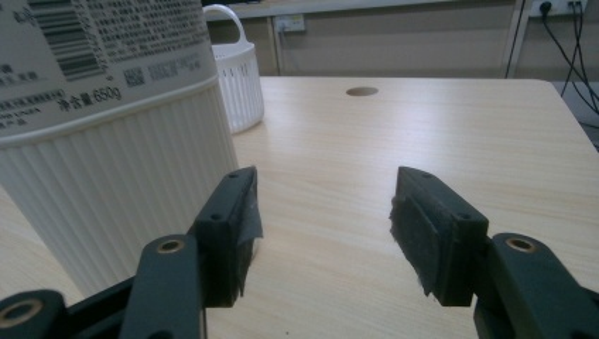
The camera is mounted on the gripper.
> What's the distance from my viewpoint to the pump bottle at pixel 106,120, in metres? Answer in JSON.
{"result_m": 0.126}
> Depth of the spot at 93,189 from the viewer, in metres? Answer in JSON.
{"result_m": 0.132}
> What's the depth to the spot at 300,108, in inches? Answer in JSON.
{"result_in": 17.6}
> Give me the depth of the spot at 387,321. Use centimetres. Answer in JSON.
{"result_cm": 15.7}
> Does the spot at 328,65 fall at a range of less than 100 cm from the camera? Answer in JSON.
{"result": false}
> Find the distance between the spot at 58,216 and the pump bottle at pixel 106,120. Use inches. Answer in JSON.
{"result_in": 1.9}
